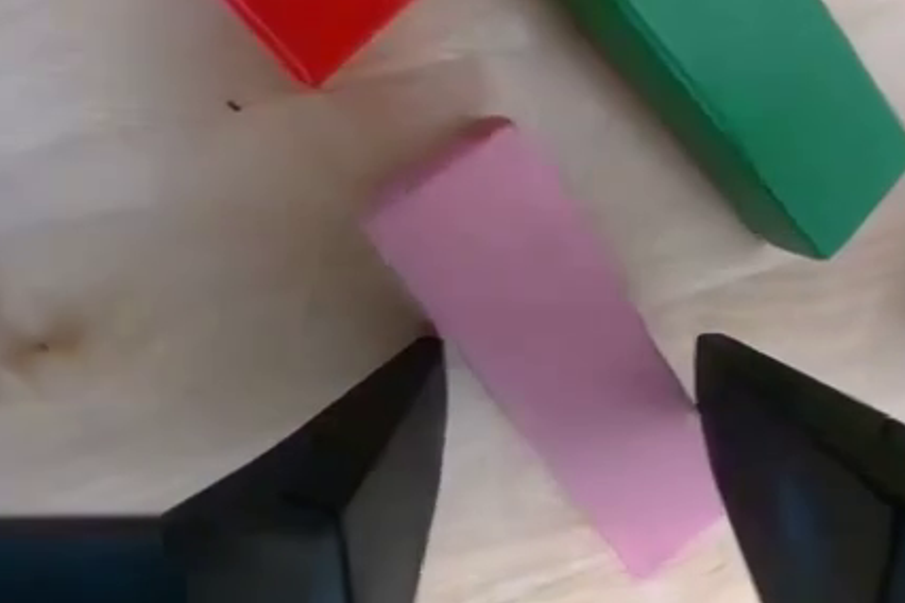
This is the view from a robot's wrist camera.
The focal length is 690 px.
In pixel coordinates, is x of the green bar seen at <702, 47> minus x of the pink bar seen at <540, 342> negative or positive? -> positive
A tool is carried from the green bar seen at <702, 47> straight over to the pink bar seen at <540, 342>. Does it head left or right in the picture? -> left
